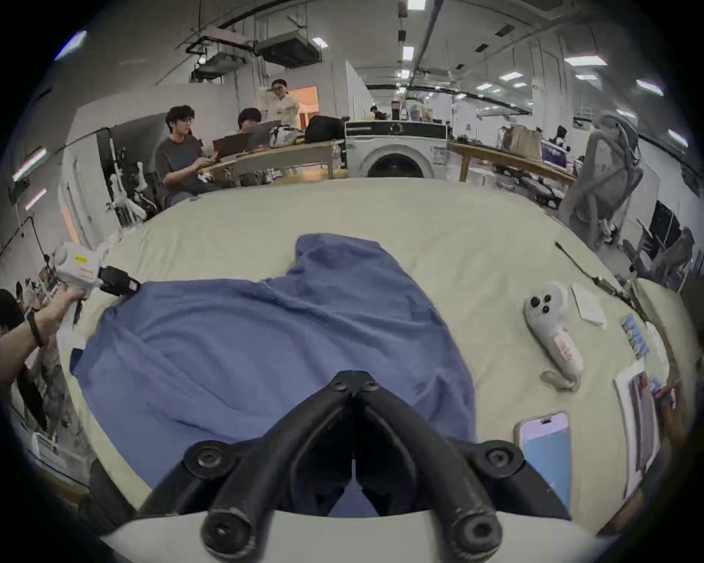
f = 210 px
Depth-wise, point (291, 262) or point (187, 194): which comes first?
[1] point (187, 194)
[2] point (291, 262)
-> 2
Range to point (505, 265)?
[1] 301 mm
[2] 1073 mm
[3] 2025 mm
[4] 568 mm
-> 1
How far from the camera would you say point (341, 327) is?
[1] 220 mm
[2] 437 mm
[3] 111 mm
[4] 867 mm
-> 1
From this vantage point, how far off is point (261, 234)?
[1] 184 mm
[2] 120 mm
[3] 435 mm
[4] 283 mm
-> 3
how far between point (505, 265) and point (396, 269)
[1] 211 mm
[2] 98 mm
-> 1
Say which is nearer to the lens: point (396, 269) or point (322, 104).
[1] point (322, 104)
[2] point (396, 269)
-> 2
